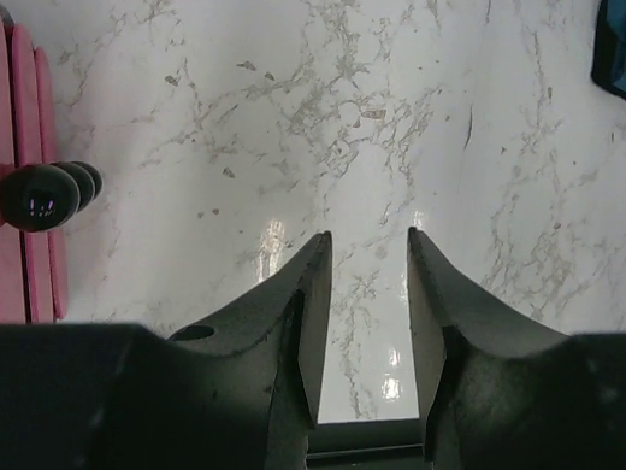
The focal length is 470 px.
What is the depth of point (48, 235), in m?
0.29
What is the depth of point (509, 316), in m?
0.09
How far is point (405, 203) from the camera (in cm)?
47.7
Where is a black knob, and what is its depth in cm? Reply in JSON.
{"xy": [37, 193], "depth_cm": 20.2}
